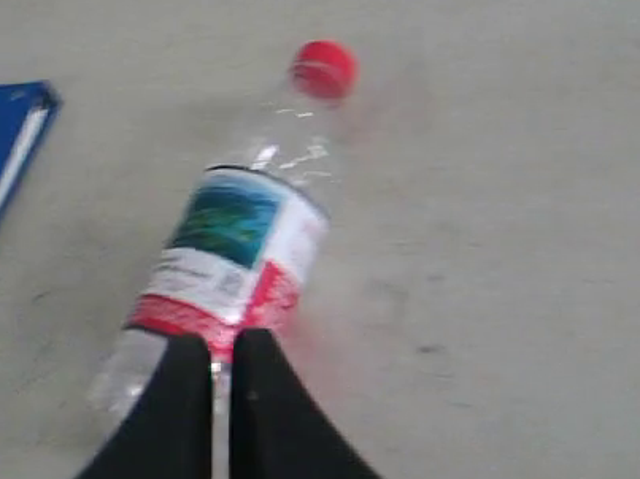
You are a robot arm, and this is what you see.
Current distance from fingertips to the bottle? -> Approximately 20.7cm.
